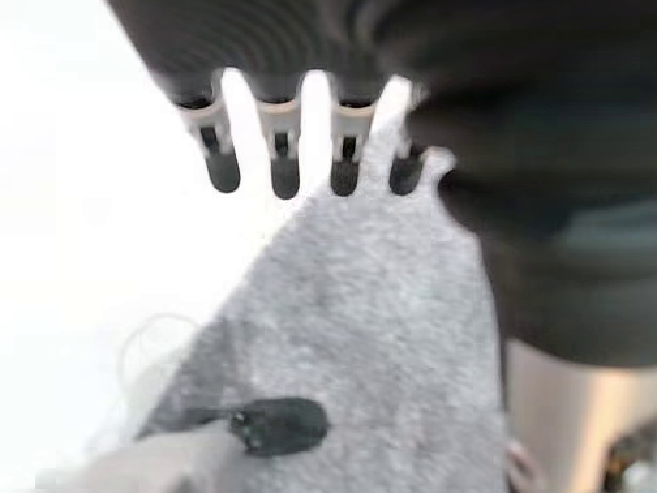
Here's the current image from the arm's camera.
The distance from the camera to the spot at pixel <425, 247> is 66.8cm.
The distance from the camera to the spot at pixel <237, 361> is 56.2cm.
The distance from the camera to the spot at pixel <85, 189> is 63.9cm.
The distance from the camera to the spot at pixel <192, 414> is 52.8cm.
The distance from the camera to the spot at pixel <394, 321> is 61.3cm.
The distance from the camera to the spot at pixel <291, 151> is 17.9cm.
